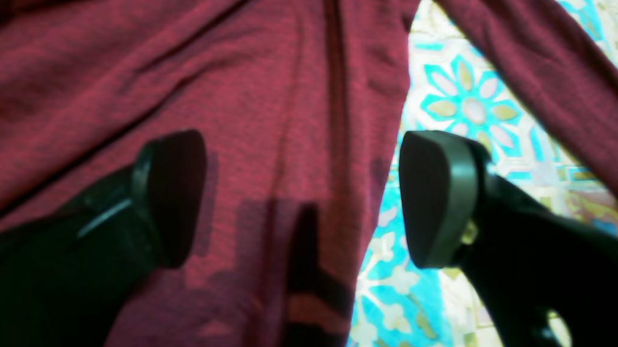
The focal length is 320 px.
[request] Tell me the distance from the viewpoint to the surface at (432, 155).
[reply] It's about 80 mm away.
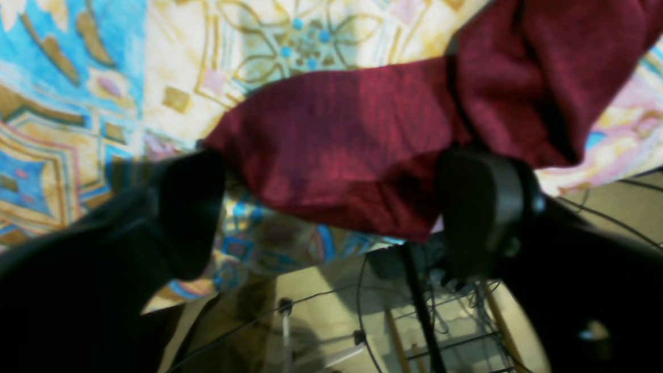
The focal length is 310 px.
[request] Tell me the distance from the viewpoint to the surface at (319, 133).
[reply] It's about 103 mm away.
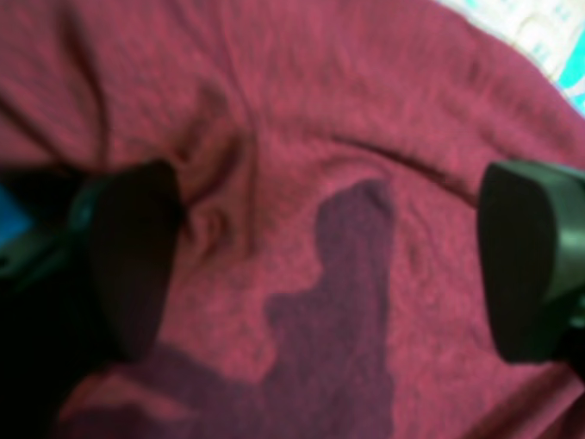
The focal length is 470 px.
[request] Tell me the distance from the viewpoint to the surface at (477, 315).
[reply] It's about 184 mm away.
